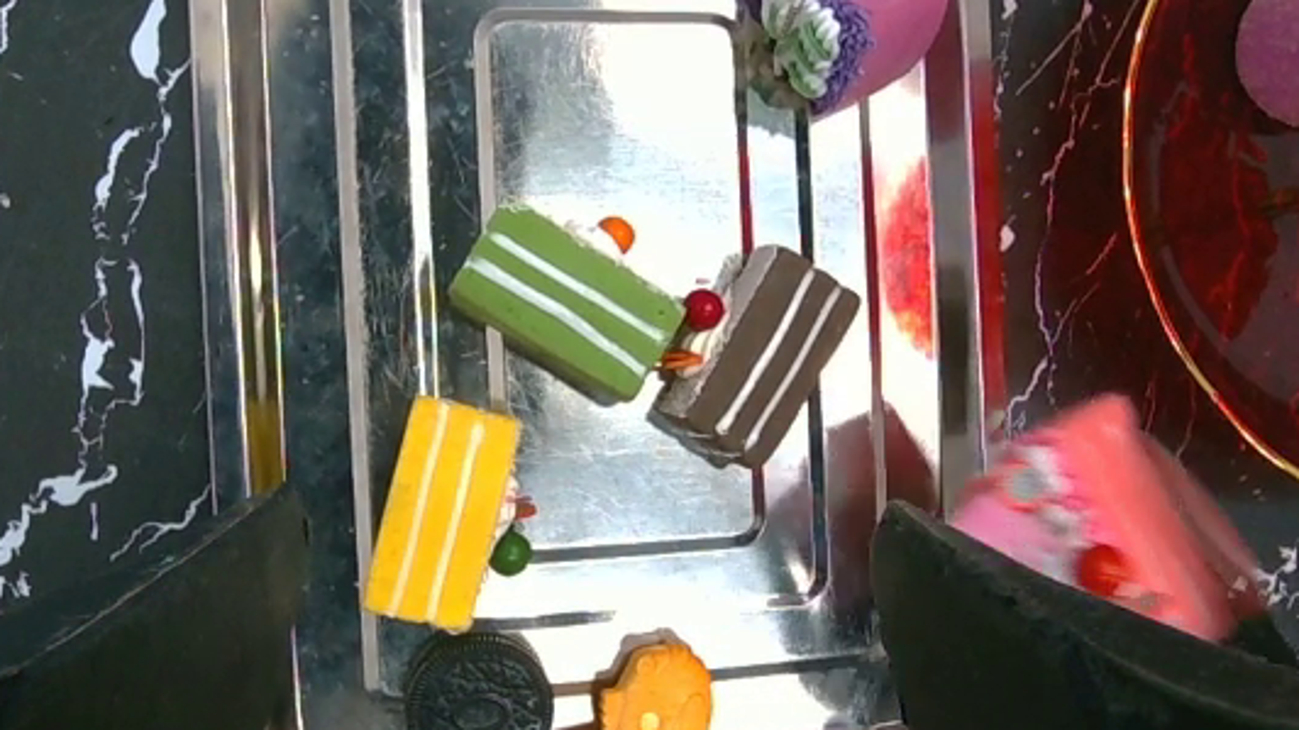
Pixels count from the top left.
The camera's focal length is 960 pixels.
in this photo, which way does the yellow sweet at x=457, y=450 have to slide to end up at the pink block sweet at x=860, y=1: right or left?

right

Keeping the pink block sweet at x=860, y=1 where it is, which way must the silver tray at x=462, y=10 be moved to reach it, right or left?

right

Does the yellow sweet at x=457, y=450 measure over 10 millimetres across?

yes

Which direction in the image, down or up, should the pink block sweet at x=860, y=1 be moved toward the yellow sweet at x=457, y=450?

down

